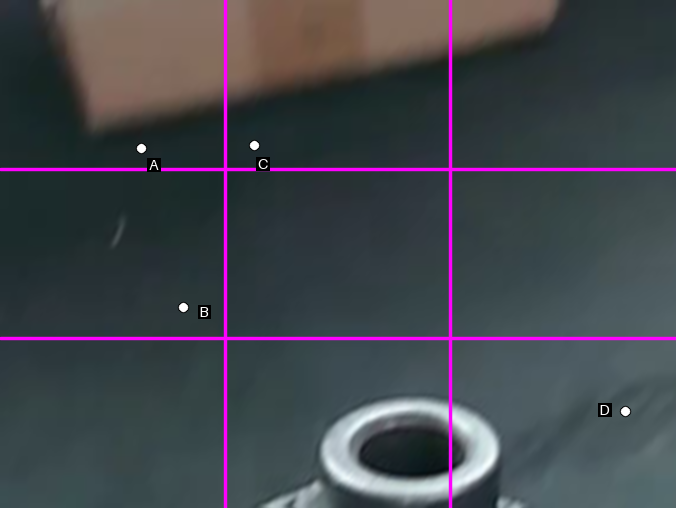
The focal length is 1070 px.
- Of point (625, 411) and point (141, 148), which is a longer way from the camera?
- point (141, 148)
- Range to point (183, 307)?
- 416 millimetres
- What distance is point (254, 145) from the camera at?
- 478 millimetres
